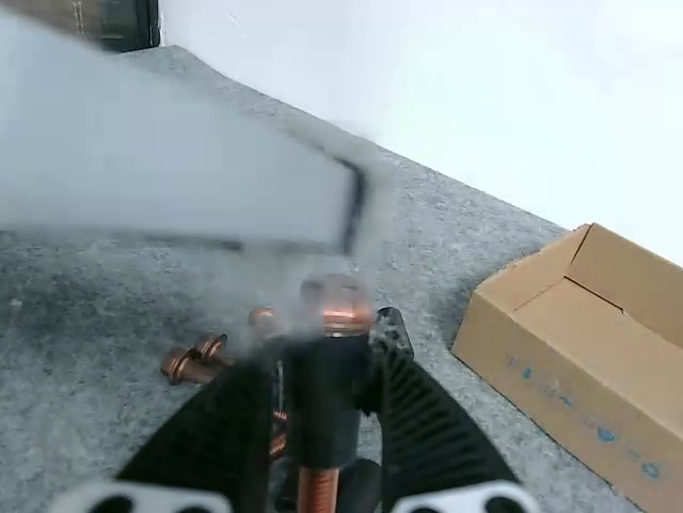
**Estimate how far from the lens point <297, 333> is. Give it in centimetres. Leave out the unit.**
11.5

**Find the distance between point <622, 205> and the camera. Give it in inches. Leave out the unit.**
16.5

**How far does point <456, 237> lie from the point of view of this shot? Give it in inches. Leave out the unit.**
15.8

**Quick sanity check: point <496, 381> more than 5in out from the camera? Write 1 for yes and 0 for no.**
1

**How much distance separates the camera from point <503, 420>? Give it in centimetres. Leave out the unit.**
25.8

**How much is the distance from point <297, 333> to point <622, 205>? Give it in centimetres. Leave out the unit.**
39.5

